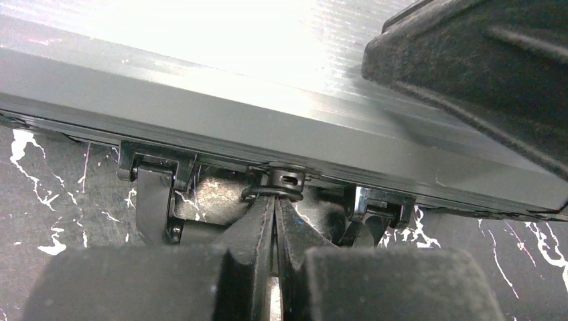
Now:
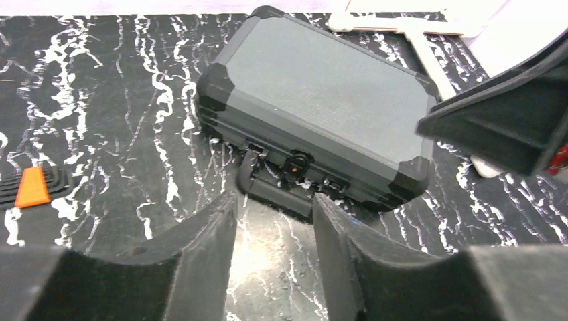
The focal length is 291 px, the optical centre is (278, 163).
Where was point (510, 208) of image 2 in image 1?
out of view
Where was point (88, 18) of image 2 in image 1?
out of view
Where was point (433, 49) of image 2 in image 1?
out of view
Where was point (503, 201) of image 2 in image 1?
out of view
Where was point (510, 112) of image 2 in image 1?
moved
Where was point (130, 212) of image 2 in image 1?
out of view
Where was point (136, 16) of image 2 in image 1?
out of view
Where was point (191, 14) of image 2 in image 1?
out of view
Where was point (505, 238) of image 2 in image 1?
out of view
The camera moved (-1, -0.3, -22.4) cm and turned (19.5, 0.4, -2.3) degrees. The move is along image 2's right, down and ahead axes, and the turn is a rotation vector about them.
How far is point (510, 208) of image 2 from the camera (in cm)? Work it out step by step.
Match in image 1: out of view, so can't triangulate
Estimated depth ≈ 49.4 cm
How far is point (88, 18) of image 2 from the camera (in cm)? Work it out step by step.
Match in image 1: out of view, so can't triangulate
Estimated depth ≈ 49.6 cm
